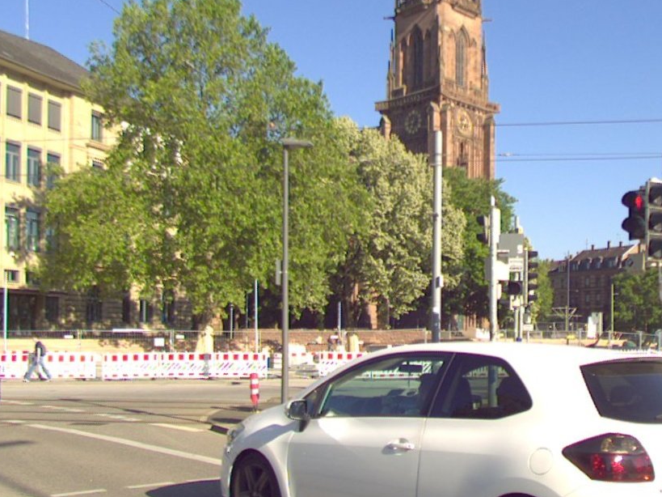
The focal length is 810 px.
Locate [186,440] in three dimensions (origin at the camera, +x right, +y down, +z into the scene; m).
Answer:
(-2.21, 2.89, 12.55)

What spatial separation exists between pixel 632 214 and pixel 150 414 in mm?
11840

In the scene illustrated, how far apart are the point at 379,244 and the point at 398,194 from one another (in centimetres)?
337

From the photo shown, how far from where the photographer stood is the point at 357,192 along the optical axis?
48.4m

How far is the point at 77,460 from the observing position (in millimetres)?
10168

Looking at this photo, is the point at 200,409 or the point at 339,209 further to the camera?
the point at 339,209

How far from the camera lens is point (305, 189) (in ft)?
168

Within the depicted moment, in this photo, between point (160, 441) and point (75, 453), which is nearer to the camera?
point (75, 453)

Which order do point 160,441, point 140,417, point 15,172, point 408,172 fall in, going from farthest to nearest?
point 15,172 > point 408,172 > point 140,417 > point 160,441

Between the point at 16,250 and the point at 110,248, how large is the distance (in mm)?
18363

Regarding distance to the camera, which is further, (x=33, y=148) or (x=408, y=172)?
(x=33, y=148)

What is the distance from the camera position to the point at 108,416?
55.8 feet

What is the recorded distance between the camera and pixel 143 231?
44.4 m

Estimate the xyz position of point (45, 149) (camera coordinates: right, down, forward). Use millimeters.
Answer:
(-20237, -6696, 61314)

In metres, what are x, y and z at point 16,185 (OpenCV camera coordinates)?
(-21.55, -4.02, 59.22)

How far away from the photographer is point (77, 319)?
204 feet

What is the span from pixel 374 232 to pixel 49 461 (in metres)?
43.2

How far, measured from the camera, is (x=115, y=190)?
4423 cm

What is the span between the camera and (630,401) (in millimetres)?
3933

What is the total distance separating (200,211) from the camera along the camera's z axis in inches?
1616

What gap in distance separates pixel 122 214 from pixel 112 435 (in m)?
32.4

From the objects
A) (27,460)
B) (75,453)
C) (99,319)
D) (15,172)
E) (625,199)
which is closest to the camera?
(625,199)

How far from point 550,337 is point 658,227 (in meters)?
3.91
